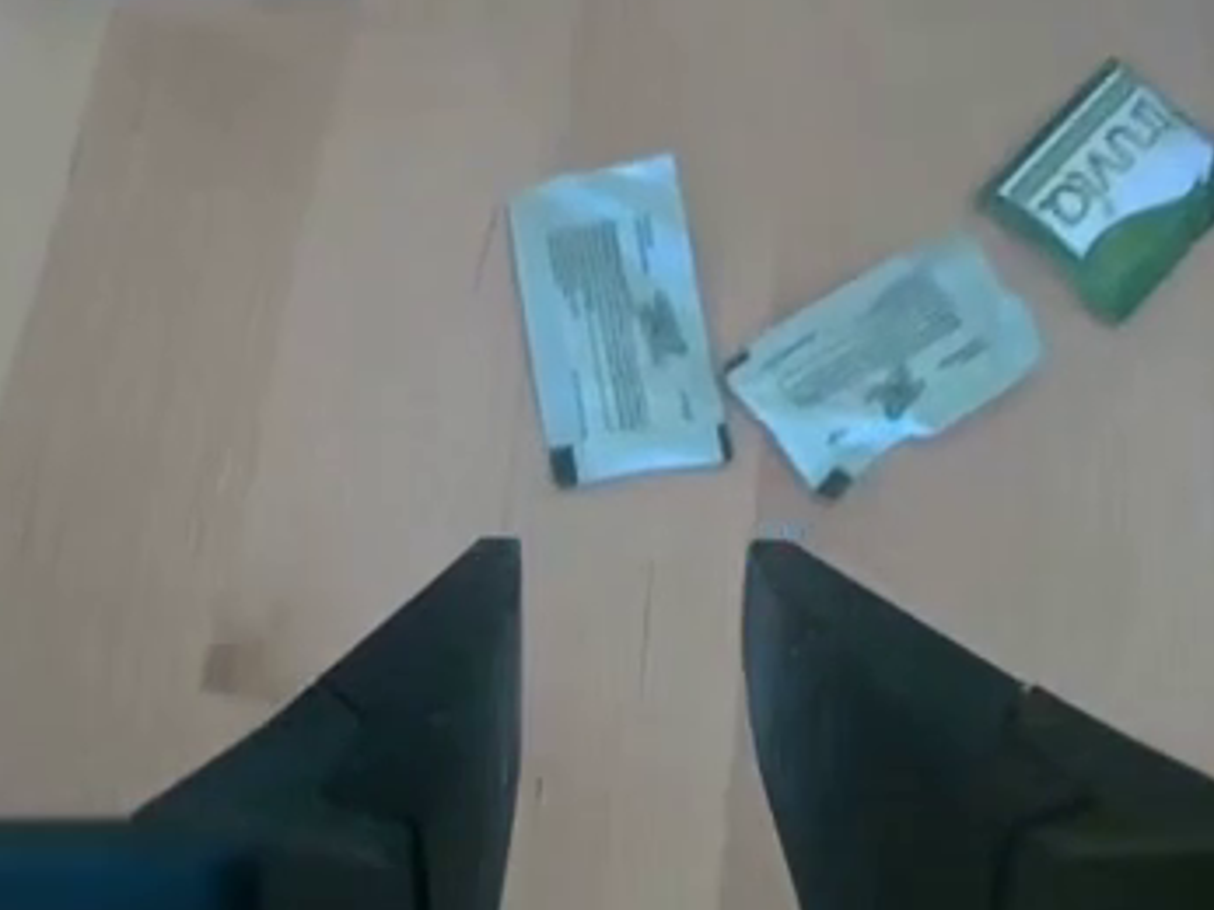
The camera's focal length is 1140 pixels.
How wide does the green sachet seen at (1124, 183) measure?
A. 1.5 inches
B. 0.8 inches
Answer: A
